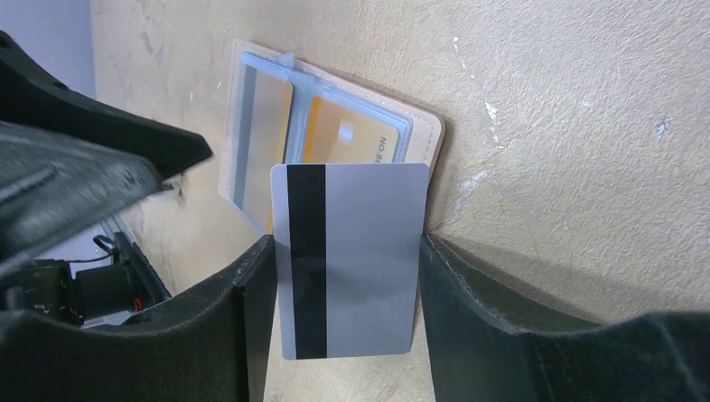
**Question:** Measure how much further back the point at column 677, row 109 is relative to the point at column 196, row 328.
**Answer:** 2.4 cm.

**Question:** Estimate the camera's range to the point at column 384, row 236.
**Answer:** 14.0 cm.

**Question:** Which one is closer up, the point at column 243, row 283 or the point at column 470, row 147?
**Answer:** The point at column 243, row 283.

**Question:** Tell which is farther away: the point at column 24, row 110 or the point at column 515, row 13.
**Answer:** The point at column 24, row 110.

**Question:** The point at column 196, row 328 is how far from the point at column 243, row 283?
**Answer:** 2.9 cm.

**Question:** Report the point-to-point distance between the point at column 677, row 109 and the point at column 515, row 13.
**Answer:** 5.1 cm.

